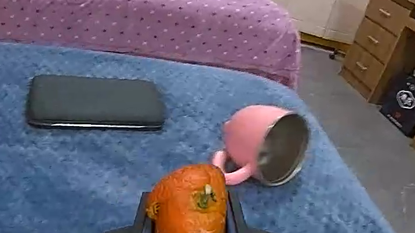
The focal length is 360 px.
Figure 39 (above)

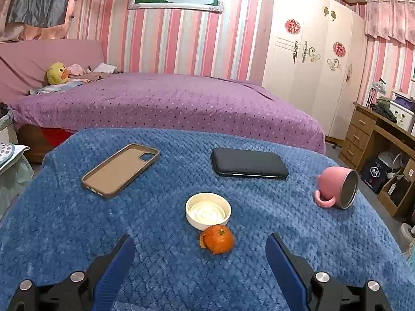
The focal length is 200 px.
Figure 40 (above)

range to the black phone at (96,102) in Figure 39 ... 38.4 cm.
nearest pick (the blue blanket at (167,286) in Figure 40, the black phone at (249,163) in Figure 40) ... The blue blanket.
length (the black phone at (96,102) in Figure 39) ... 15.5 cm.
